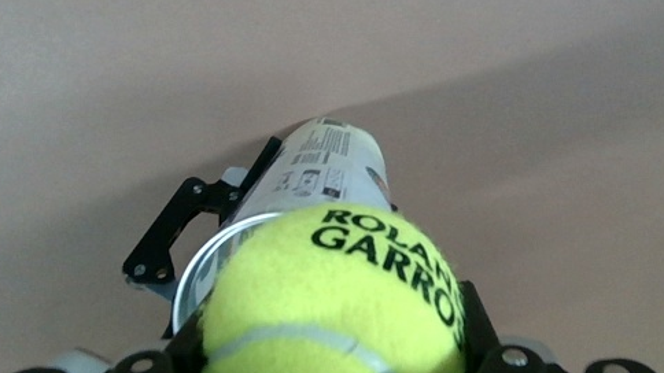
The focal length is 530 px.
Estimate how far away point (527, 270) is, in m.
0.401
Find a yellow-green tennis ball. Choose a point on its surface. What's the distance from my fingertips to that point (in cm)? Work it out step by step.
Where the fingertips would meet: at (342, 302), depth ~ 16.4 cm
Yellow-green tennis ball: at (334, 316), depth ~ 11.0 cm
Forward = object depth - fingertip depth = 11.0 - 16.4 = -5.4 cm
Right of the fingertips ~ 0.2 cm
Down from the fingertips ~ -1.7 cm
Straight-line distance = sqrt(forward**2 + right**2 + down**2) = sqrt((-5.4)**2 + 0.2**2 + (-1.7)**2) = 5.7 cm
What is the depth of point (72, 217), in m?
0.356
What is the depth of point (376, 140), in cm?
36.9
